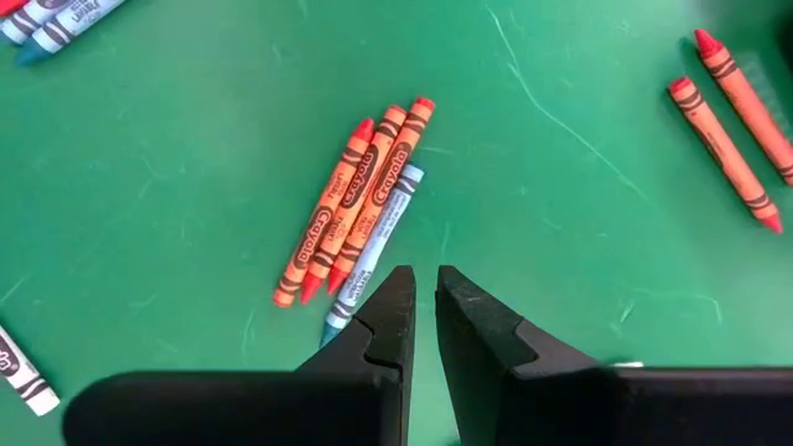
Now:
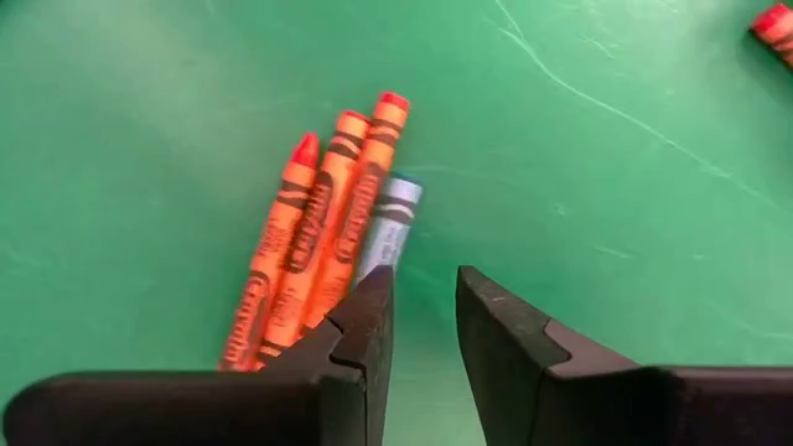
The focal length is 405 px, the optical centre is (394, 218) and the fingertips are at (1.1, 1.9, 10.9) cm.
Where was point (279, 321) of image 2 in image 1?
[331, 238]
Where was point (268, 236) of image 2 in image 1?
[336, 184]
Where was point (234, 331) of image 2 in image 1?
[307, 243]
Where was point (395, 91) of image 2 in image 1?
[427, 96]
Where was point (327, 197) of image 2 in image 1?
[372, 162]
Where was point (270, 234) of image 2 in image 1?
[338, 183]
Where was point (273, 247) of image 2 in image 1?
[338, 191]
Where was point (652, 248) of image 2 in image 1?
[575, 225]
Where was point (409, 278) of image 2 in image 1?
[416, 219]
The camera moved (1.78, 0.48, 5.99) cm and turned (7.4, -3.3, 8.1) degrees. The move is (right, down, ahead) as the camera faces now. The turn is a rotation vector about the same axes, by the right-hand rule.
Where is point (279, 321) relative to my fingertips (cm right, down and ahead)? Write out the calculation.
In image 1: (331, 238)
Lens distortion: small
Corrected for the turn = (331, 238) rotated by (-7.4, 3.3, -8.1) degrees = (361, 298)
Disparity in x = 361 - 279 = 82 px
Pixels from centre = 361 - 394 = -33 px
Depth = (focal length * move right - pixels from centre * move ahead) / disparity = (405 * 1.78 - (-33) * 5.99) / 82 = (720.9 - (-197.67)) / 82 = 918.57 / 82 = 11.2 cm
Right of the camera = (x - centre x) * depth / focal length = (279 - 394) * 11.2 / 405 = -3.2 cm
Down from the camera = (y - centre y) * depth / focal length = (321 - 218) * 11.2 / 405 = 2.8 cm
From the fingertips = (right, down, depth) - fingertips = (-3.2, 2.8, 11.2) - (1.1, 1.9, 10.9) = (-4.3, 0.9, 0.3) cm
Would the fingertips close on that exact spot? maybe
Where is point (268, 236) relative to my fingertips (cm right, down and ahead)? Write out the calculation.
In image 1: (336, 184)
Lens distortion: small
Corrected for the turn = (336, 184) rotated by (-7.4, 3.3, -8.1) degrees = (359, 243)
Disparity in x = 359 - 268 = 91 px
Pixels from centre = 359 - 394 = -35 px
Depth = (focal length * move right - pixels from centre * move ahead) / disparity = (405 * 1.78 - (-35) * 5.99) / 91 = (720.9 - (-209.65)) / 91 = 930.55 / 91 = 10.2 cm
Right of the camera = (x - centre x) * depth / focal length = (268 - 394) * 10.2 / 405 = -3.2 cm
Down from the camera = (y - centre y) * depth / focal length = (236 - 218) * 10.2 / 405 = 0.5 cm
From the fingertips = (right, down, depth) - fingertips = (-3.2, 0.5, 10.2) - (1.1, 1.9, 10.9) = (-4.3, -1.4, -0.7) cm
Would the fingertips close on that exact spot? maybe
